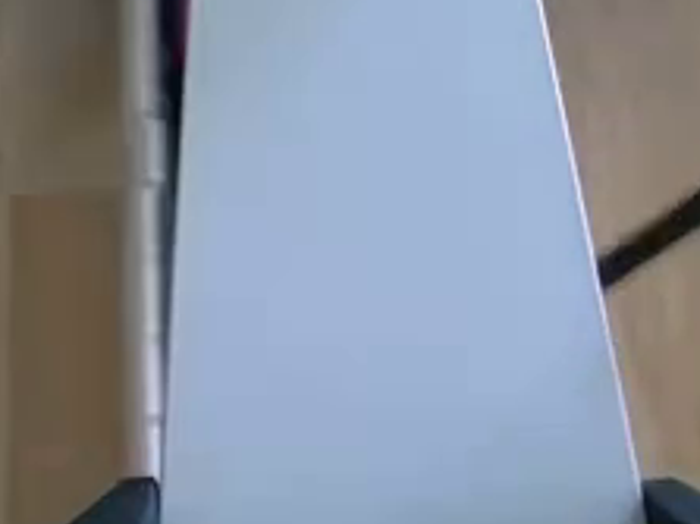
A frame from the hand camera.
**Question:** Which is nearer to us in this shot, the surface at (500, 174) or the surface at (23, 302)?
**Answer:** surface at (500, 174)

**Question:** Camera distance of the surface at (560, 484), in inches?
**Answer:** 4.0

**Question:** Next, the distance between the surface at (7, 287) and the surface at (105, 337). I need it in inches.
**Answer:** 1.0

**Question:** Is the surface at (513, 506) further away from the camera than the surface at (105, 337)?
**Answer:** No

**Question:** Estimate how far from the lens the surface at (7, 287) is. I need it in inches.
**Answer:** 8.6

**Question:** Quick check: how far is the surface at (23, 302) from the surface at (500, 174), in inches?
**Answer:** 5.0

